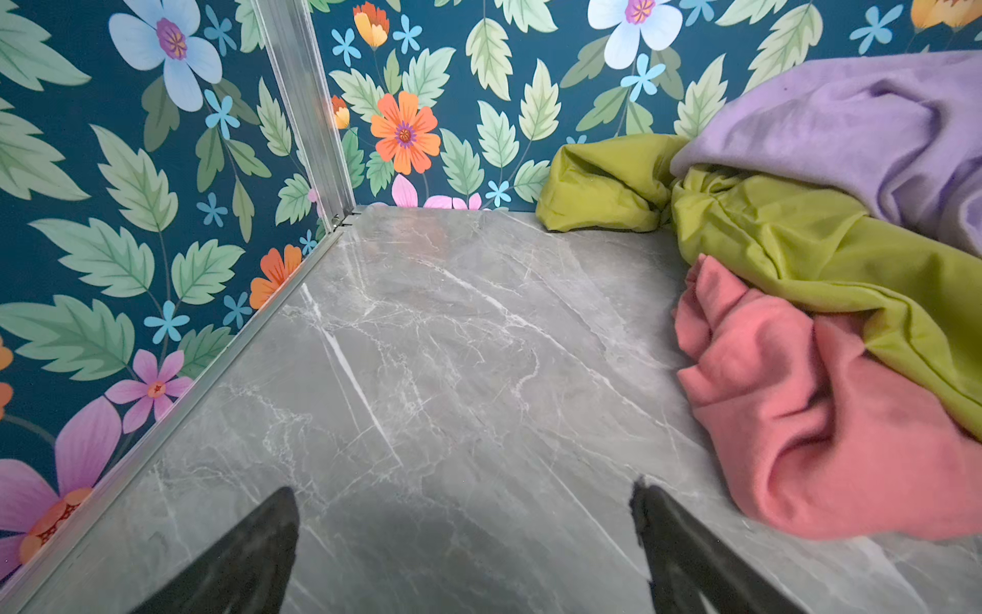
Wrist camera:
Q1. If air were blown at the lilac-purple cloth located at 871,126 from the photo's middle outward, which way would the lilac-purple cloth located at 871,126 be pushed, right or left?
A1. right

Q2. Which image half, right or left, should the arm drop a lid in so it is on the other side from the part of the olive-green cloth located at 793,235?
A2. left

